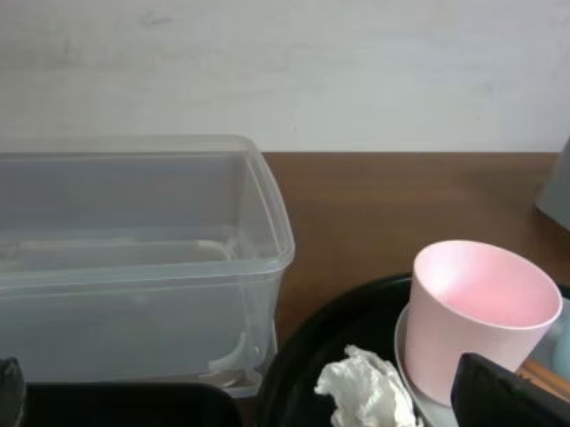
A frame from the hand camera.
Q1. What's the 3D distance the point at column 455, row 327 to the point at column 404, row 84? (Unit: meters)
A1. Roughly 0.448 m.

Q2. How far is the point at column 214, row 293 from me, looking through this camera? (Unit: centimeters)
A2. Roughly 23.9 cm.

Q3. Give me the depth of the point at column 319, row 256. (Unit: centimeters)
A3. Roughly 42.8 cm.

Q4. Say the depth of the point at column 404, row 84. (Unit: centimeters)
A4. Roughly 61.9 cm.

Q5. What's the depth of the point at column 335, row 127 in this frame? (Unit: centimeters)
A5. Roughly 63.3 cm.

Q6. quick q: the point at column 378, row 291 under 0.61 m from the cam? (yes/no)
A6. Yes.

